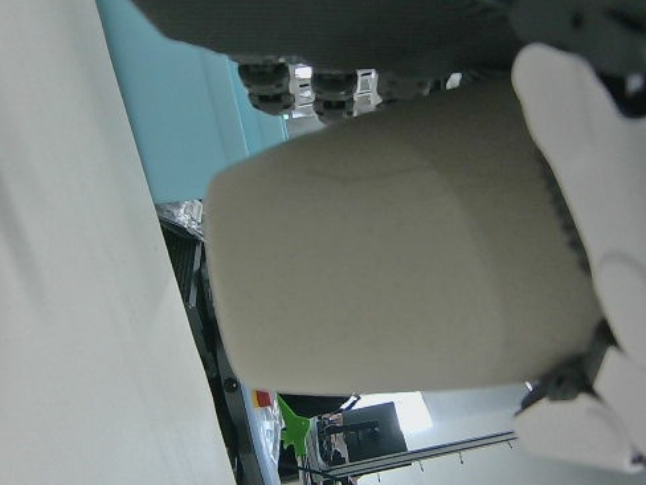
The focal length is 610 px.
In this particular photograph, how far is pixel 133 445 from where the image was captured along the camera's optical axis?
375 mm

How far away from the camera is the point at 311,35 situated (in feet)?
0.289

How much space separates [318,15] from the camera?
8.3 cm

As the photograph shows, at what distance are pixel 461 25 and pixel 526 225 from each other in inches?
1.43

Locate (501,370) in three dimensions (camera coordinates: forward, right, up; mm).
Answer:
(111, 32, -23)

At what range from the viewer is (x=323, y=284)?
11.3 cm

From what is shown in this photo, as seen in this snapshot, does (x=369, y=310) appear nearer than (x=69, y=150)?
Yes

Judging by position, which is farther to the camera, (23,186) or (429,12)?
(23,186)

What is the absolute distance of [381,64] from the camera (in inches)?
3.81

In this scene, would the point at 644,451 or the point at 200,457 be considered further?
the point at 200,457

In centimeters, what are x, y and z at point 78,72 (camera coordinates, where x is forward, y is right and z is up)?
(39.3, -15.7, 11.0)

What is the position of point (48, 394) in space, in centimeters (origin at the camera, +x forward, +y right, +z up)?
(28.2, -12.5, -6.9)

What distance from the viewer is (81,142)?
14.84 inches

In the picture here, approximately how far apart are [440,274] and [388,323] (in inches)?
0.51

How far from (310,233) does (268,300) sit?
0.015m

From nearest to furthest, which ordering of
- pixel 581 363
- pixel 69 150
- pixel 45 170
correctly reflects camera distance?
pixel 581 363 < pixel 45 170 < pixel 69 150

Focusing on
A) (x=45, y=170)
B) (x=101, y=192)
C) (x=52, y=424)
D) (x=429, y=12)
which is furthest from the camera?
(x=101, y=192)

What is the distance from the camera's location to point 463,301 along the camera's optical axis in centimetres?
10.6

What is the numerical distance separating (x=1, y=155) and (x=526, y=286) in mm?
255

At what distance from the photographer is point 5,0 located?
1.010 feet

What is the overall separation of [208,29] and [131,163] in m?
0.409

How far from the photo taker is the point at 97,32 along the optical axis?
445 millimetres

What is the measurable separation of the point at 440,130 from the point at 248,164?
0.041m
